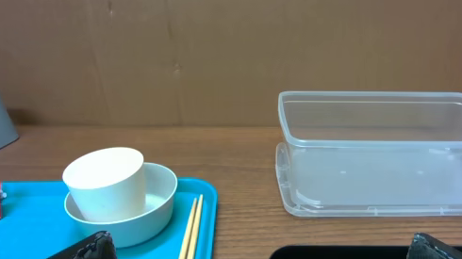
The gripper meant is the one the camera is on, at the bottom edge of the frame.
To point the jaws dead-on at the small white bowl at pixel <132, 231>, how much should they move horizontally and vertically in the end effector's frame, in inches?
left 5.3, down 6.0

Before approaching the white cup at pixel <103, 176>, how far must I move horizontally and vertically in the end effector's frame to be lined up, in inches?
left 6.4, down 3.8

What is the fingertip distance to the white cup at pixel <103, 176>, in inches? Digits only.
10.7

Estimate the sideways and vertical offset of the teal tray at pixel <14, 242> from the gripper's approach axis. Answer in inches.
left 10.9, down 7.0

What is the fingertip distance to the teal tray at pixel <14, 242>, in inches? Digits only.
14.9

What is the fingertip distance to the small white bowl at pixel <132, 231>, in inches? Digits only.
10.6

